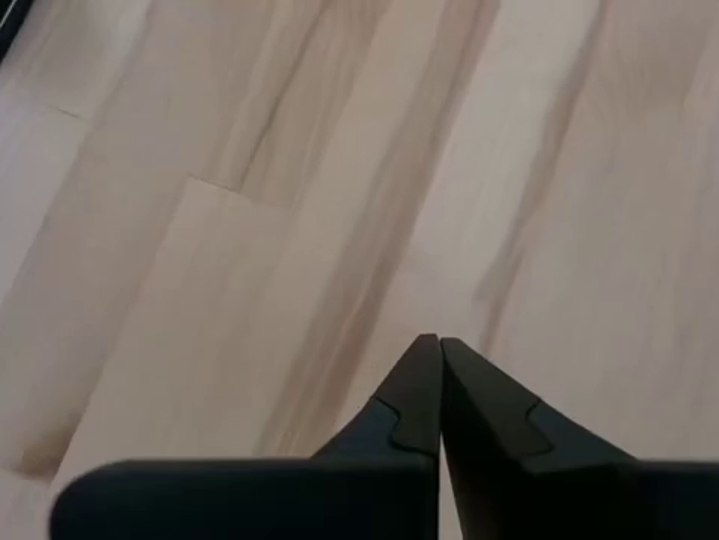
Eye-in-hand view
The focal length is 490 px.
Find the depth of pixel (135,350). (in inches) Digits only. 7.8
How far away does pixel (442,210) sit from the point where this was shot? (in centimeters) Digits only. 20.2
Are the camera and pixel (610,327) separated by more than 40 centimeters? No
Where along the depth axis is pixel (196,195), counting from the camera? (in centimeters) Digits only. 20.4
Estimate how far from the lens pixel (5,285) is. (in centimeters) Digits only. 20.2
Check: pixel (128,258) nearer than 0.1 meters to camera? No
